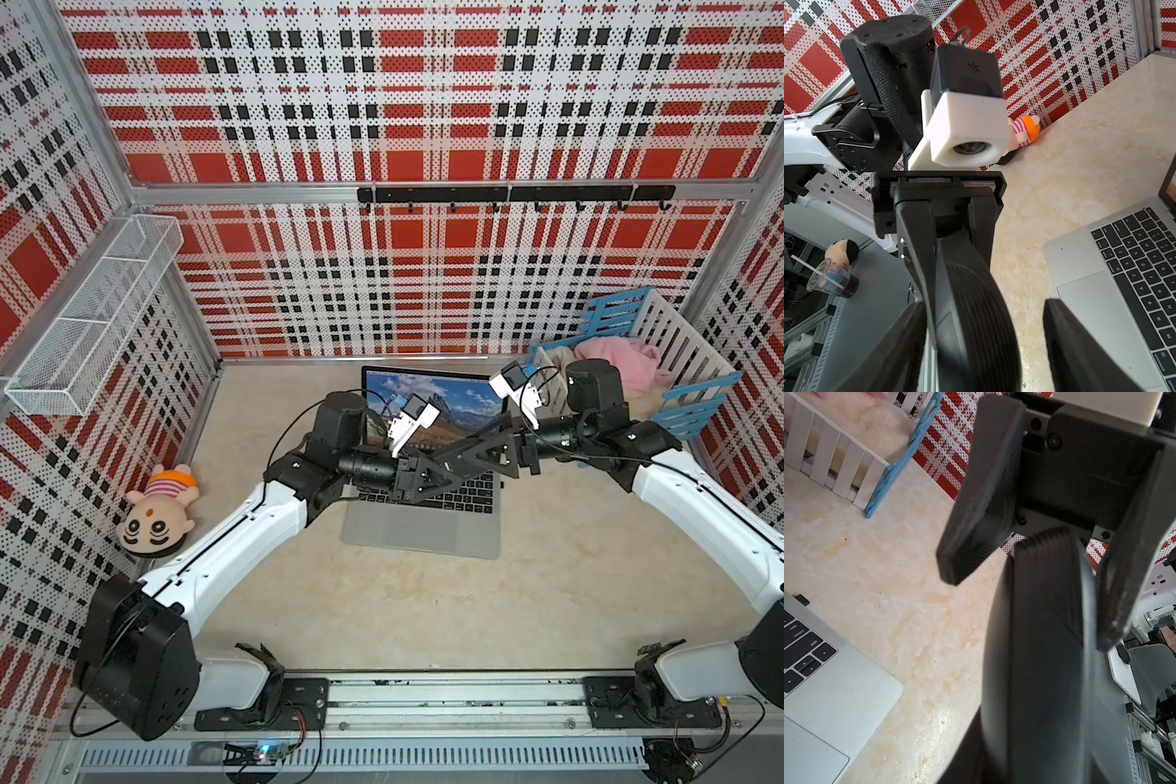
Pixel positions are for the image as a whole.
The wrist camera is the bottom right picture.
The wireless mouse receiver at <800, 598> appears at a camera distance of 310 mm.
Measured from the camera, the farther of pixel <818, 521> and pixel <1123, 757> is pixel <1123, 757>.
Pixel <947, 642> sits 407 mm from the camera.
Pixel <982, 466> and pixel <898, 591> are 339 mm apart.
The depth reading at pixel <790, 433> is 356 mm.
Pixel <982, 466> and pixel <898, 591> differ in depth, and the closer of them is pixel <982, 466>.
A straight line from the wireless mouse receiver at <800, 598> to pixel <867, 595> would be 73 mm long.
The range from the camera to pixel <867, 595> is 365 mm.
